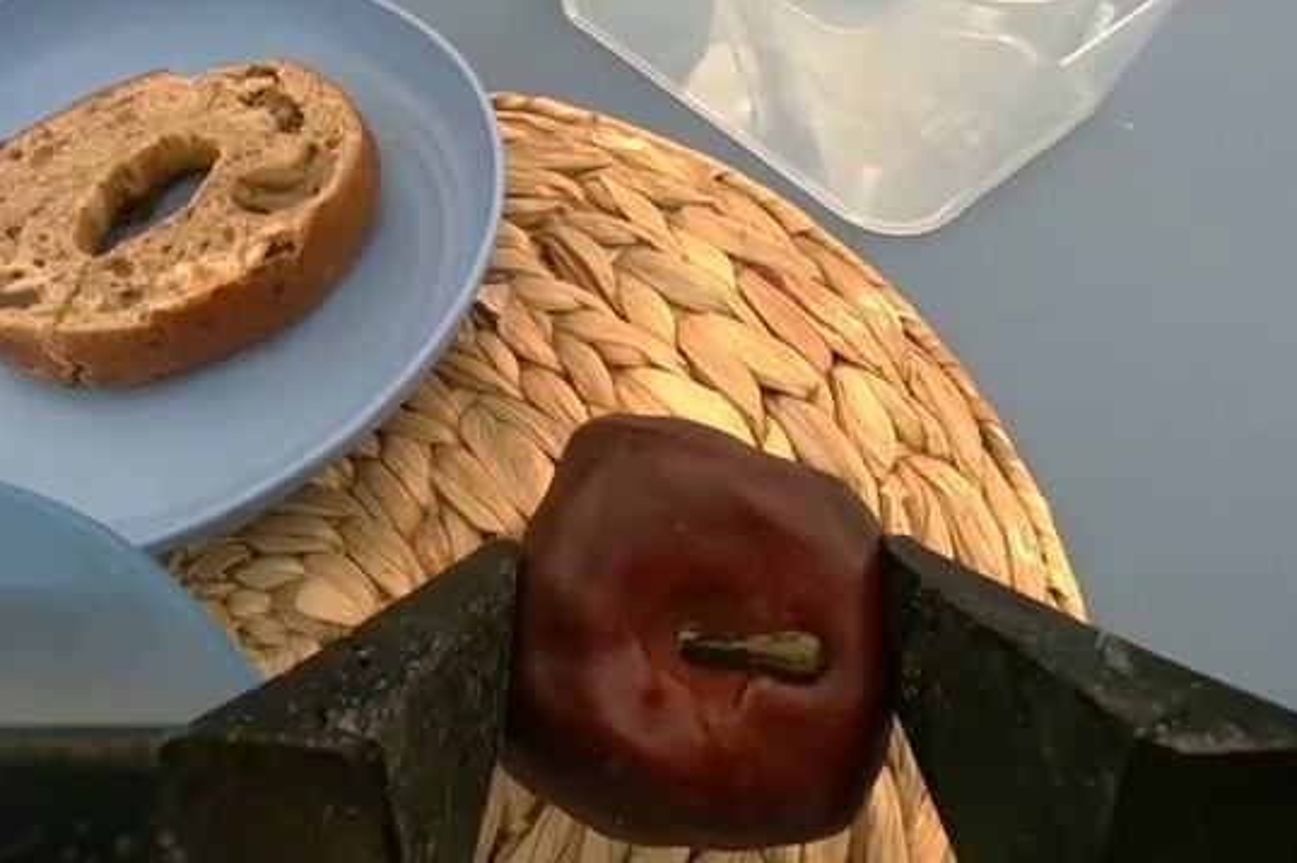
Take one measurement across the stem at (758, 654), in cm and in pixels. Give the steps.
Real span ≈ 1.7 cm
Edge pixels: (683, 653), (825, 656)
Span in the image = √((825 - 683)² + (656 - 653)²) = 142 px
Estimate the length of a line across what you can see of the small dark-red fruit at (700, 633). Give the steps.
Real span ≈ 4.5 cm
Edge pixels: (520, 619), (885, 649)
Span in the image = √((885 - 520)² + (649 - 619)²) = 366 px
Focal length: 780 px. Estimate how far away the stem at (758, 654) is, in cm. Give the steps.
Distance from the camera = focal length · real span / span in the image = 780 · 1.7 / 142 = 9.3 cm
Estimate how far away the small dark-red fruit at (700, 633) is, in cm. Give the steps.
Distance from the camera = focal length · real span / span in the image = 780 · 4.5 / 366 = 9.6 cm
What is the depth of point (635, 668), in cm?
9.3
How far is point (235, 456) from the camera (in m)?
0.172
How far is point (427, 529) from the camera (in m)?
0.179
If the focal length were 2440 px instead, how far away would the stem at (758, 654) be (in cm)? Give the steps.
Distance from the camera = focal length · real span / span in the image = 2440 · 1.7 / 142 = 29.2 cm
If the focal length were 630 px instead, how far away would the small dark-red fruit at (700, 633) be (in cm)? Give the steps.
Distance from the camera = focal length · real span / span in the image = 630 · 4.5 / 366 = 7.7 cm
